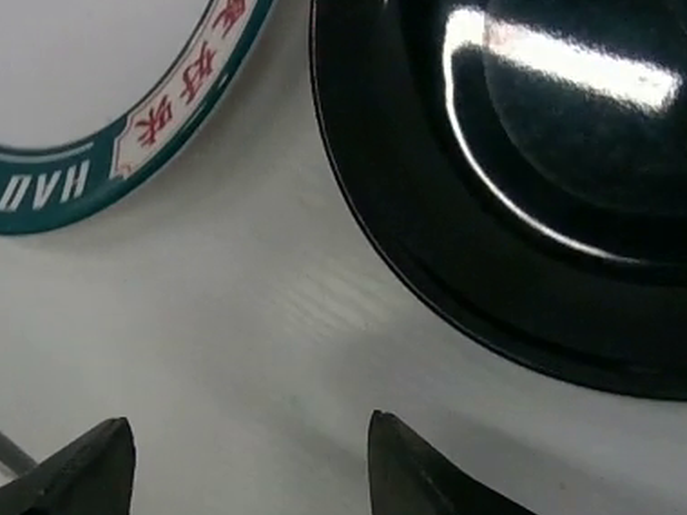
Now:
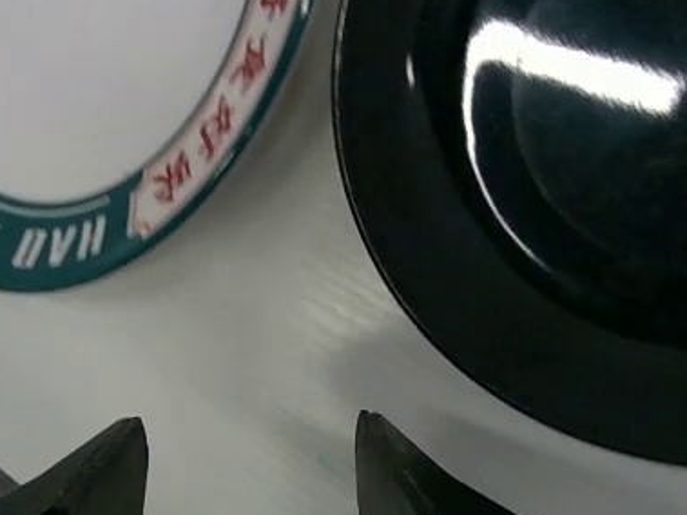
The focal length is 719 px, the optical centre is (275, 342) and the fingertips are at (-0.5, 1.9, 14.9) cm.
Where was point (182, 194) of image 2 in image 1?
[163, 136]
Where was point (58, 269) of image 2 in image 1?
[42, 211]
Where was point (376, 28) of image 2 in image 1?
out of view
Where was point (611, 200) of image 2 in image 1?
[576, 145]
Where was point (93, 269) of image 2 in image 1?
[76, 211]
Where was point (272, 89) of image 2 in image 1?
[252, 32]
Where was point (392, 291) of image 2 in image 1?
[380, 253]
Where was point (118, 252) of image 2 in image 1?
[100, 194]
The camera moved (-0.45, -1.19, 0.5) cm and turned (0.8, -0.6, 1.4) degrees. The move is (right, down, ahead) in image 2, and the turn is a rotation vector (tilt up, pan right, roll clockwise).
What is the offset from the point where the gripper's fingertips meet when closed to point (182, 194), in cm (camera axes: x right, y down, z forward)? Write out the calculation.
Match in image 1: (163, 136)
Lens distortion: small
Without the rotation = (163, 136) rotated by (-0.8, 0.6, -1.4) degrees = (166, 150)
Disparity in y = 150 − 194 = -44 px
Pixels from centre = 150 − 342 = -192 px
Depth = (focal length × move down − pixels from centre × move ahead) / disparity = (719 × (-1.19) − (-192) × 0.5) / (-44) = (-855.61 − (-96)) / (-44) = -759.61 / (-44) = 17.3 cm
Right of the camera = (x − centre x) × depth / focal length = (182 − 275) × 17.3 / 719 = -2.2 cm
Down from the camera = (y − centre y) × depth / focal length = (194 − 342) × 17.3 / 719 = -3.6 cm
From the fingertips = (right, down, depth) − fingertips = (-2.2, -3.6, 17.3) − (-0.5, 1.9, 14.9) = (-1.7, -5.5, 2.4) cm
If I closed now, would that point be between the fingertips? no
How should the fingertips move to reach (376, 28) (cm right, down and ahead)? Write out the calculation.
Match in image 1: out of view, so can't triangulate
Depth by eye ≈ 15.0 cm
Right of the camera = (x − centre x) × depth / focal length = (376 − 275) × 15.0 / 719 = 2.1 cm
Down from the camera = (y − centre y) × depth / focal length = (28 − 342) × 15.0 / 719 = -6.6 cm
From the fingertips = (right, down, depth) − fingertips = (2.1, -6.6, 15.0) − (-0.5, 1.9, 14.9) = (2.6, -8.5, 0.1) cm
If I closed now, would that point be between the fingertips? no
